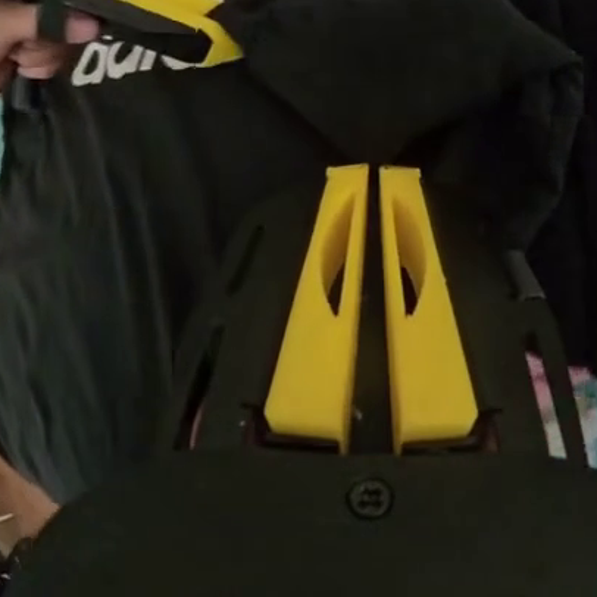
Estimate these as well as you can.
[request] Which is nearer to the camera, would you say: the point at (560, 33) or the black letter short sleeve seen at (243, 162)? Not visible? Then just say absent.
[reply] The point at (560, 33)
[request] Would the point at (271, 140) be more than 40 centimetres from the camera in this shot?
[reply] No
